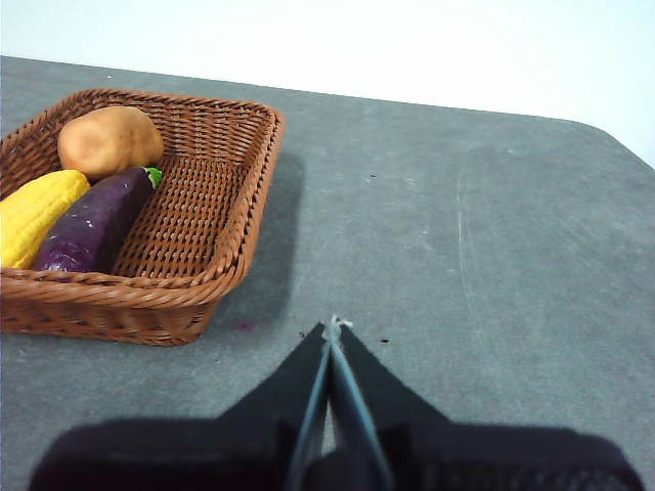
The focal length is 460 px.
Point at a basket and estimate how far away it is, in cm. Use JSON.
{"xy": [195, 219], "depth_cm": 37.0}
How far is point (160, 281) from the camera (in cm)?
22.2
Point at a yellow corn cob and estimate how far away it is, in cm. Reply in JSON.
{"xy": [33, 212], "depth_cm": 28.1}
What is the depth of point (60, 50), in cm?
69.9
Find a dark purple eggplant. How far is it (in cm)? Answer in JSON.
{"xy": [95, 221], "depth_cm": 28.0}
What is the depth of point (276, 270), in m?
0.345
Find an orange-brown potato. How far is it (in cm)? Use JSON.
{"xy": [108, 139], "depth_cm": 35.4}
